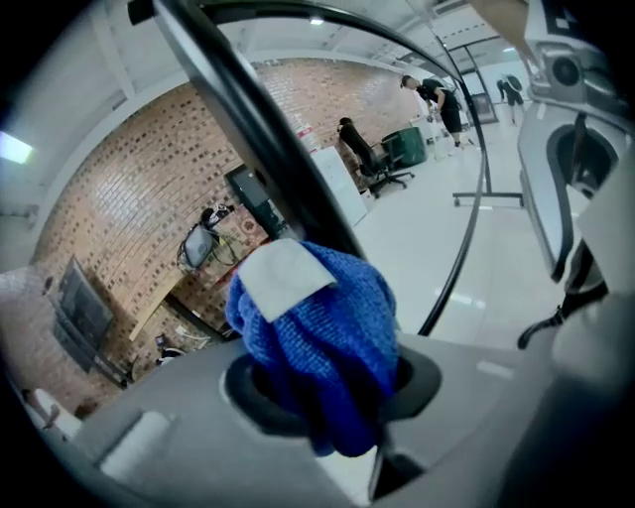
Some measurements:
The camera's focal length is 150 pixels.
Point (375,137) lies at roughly 213.4 cm from the camera.
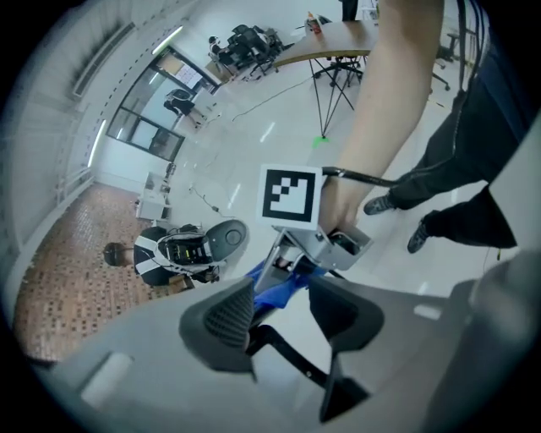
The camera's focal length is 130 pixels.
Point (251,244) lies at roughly 117.2 cm from the camera.
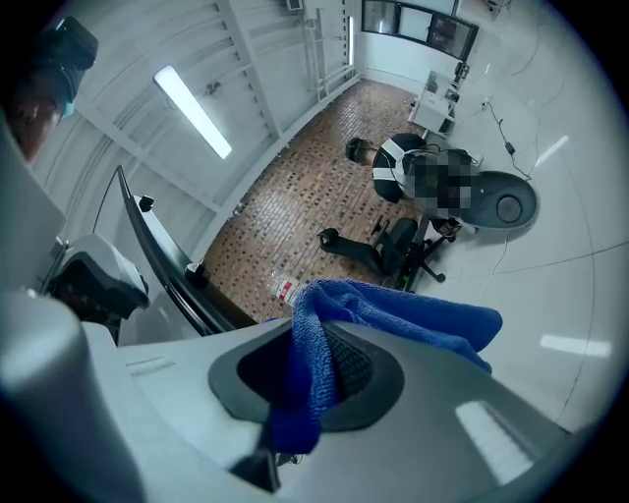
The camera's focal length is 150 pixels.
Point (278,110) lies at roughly 191.6 cm from the camera.
